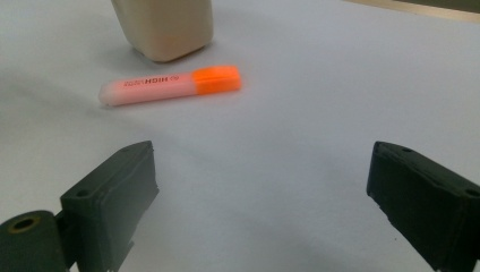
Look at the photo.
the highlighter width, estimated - 22 mm.
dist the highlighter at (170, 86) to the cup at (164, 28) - 60 mm.
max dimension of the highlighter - 119 mm.
